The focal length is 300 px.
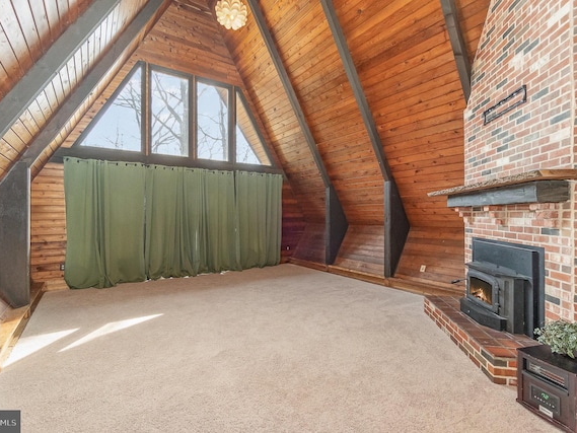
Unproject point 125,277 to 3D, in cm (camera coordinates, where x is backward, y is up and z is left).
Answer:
(-439, -92, 247)

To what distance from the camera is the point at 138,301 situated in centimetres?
351

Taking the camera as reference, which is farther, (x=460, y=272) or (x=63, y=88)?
(x=460, y=272)

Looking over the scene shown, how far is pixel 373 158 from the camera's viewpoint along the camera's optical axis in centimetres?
444

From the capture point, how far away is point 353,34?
11.8 ft

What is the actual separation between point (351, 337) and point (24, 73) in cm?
308

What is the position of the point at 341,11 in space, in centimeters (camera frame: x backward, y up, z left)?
(-349, 237, -60)

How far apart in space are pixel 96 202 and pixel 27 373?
2802 mm

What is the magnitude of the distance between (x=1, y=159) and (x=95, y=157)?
1.55 meters

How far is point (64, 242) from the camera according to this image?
4092mm

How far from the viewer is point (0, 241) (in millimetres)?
3017

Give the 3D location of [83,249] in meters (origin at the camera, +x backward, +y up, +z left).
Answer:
(-4.09, -0.48, 2.91)

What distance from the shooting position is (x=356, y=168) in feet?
15.8

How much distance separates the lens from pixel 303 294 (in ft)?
12.8

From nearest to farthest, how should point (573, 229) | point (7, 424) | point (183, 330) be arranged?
point (7, 424)
point (573, 229)
point (183, 330)

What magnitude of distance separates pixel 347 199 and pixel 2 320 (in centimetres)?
479

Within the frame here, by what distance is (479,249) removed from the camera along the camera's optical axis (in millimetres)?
2820

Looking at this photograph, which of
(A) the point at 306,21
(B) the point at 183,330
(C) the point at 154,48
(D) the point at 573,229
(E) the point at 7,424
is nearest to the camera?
(E) the point at 7,424

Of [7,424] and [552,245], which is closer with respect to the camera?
[7,424]

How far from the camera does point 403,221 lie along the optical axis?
15.3 ft

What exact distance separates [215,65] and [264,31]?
1.46 m

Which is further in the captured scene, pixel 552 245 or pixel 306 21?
pixel 306 21

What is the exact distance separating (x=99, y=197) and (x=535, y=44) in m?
4.97
